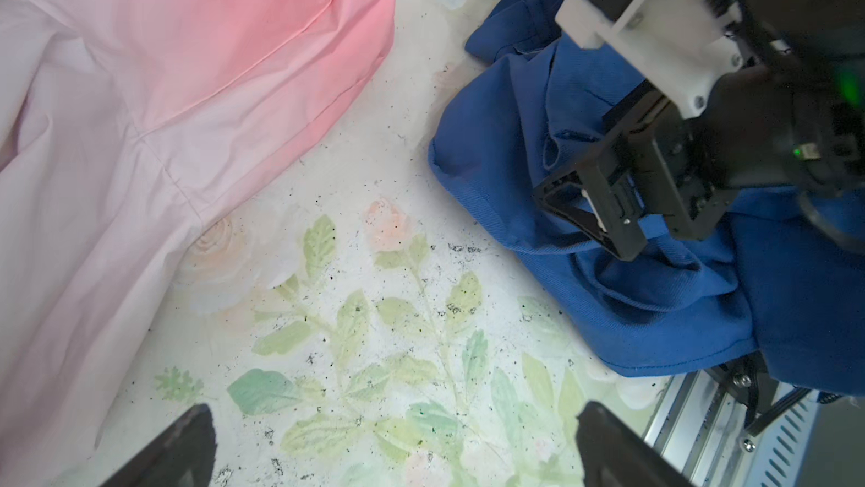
> left or right of the jaws: the cloth seen at (765, 288)
Tell me briefly.
Right, that's it.
> How far in the gripper's pointing direction does the cloth seen at (765, 288) lie beyond the fingertips? No need to be exact. Answer in a sentence.
It's 179 millimetres.
